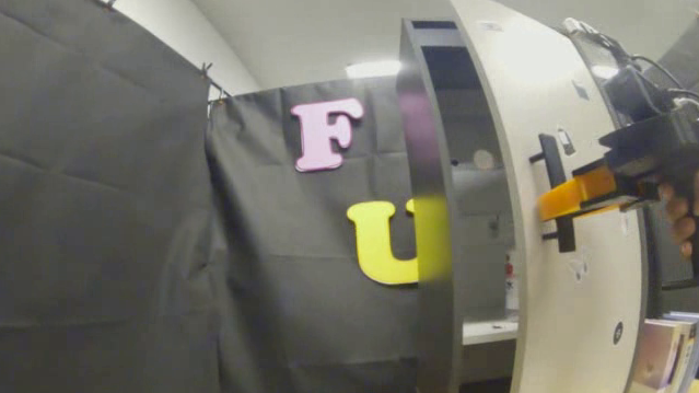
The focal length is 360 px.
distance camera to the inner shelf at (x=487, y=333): 51.7 centimetres
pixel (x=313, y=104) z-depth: 146.9 centimetres
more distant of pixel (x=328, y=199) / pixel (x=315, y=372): Pixel (x=328, y=199)
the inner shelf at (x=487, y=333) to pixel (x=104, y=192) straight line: 93.8 centimetres
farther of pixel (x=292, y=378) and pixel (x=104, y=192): Pixel (x=292, y=378)
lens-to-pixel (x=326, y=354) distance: 102.5 centimetres
